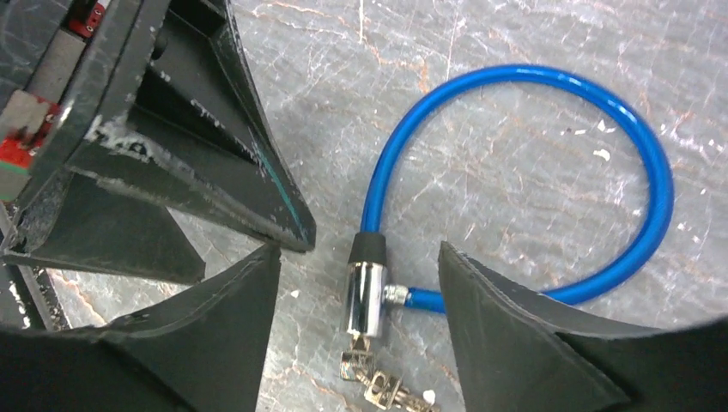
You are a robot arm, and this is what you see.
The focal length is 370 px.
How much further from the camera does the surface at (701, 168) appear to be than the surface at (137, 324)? ~18.1 centimeters
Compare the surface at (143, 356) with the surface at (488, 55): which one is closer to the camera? the surface at (143, 356)
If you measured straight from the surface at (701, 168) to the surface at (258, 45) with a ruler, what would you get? ~34.9 centimeters
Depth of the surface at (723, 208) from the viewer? ~23.8 centimeters
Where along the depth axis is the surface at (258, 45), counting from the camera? ~32.3 centimeters
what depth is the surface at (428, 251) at ~23.8 centimeters
